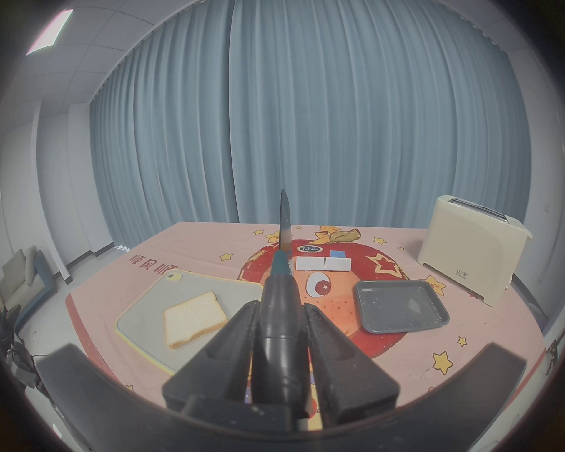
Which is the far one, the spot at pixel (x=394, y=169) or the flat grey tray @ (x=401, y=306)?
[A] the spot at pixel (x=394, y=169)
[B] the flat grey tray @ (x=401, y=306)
[A]
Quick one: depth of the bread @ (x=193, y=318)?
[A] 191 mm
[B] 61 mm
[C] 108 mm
[A]
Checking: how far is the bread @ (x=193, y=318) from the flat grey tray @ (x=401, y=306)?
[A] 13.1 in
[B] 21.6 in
[A]
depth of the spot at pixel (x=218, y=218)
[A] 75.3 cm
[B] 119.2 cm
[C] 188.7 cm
[B]
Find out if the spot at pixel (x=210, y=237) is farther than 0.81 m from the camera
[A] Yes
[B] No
[B]
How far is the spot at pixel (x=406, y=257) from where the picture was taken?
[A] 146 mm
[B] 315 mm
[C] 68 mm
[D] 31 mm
[B]
